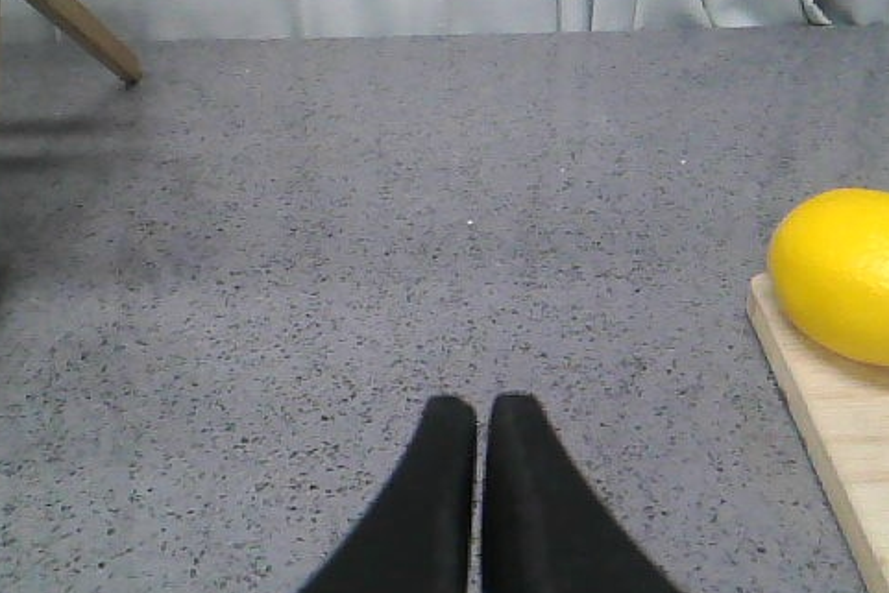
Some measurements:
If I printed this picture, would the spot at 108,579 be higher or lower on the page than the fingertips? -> lower
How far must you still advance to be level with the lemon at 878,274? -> about 203 mm
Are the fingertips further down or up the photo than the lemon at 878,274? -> down
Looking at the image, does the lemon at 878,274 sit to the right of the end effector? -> yes
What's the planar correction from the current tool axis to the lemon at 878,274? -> right: 146 mm, down: 69 mm
